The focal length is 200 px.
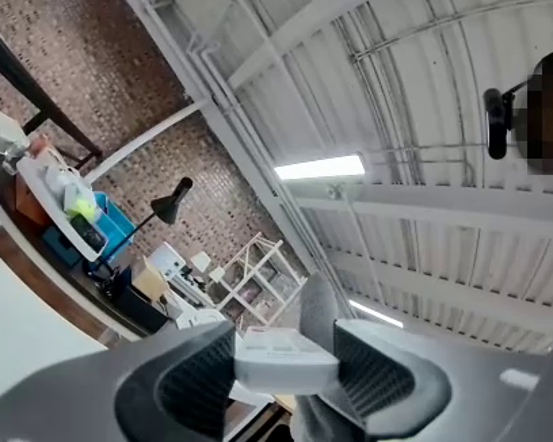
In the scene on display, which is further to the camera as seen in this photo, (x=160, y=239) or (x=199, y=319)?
(x=160, y=239)

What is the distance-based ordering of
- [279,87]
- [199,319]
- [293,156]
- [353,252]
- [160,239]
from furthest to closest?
[353,252] > [293,156] > [160,239] > [279,87] > [199,319]

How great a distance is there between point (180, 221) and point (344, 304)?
4.134 m

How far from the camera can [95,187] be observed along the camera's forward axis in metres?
1.977

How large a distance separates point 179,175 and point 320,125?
1910 mm

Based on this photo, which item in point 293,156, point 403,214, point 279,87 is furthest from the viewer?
point 293,156

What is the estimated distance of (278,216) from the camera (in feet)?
11.701

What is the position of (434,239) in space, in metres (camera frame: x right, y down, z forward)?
(1.924, 0.223, 2.136)

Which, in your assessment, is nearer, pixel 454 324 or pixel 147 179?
pixel 147 179

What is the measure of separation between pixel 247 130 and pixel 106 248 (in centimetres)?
236.7

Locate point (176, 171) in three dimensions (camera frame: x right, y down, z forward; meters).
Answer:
(-1.327, -0.662, 2.537)

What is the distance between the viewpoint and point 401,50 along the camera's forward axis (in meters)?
1.153

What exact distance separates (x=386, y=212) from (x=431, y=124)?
97.0cm

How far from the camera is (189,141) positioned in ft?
8.447

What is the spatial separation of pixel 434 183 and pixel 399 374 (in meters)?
2.318

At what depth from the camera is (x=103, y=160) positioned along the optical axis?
6.564ft

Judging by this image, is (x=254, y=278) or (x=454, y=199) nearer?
(x=454, y=199)

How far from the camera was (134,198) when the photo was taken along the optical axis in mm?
2270

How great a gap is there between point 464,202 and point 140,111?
3674mm

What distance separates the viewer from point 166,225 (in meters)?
2.536

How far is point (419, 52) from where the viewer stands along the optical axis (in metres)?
1.072

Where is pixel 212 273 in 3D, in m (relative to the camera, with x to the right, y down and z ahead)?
(-0.788, 0.640, 2.405)

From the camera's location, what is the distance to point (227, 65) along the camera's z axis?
2.425 m
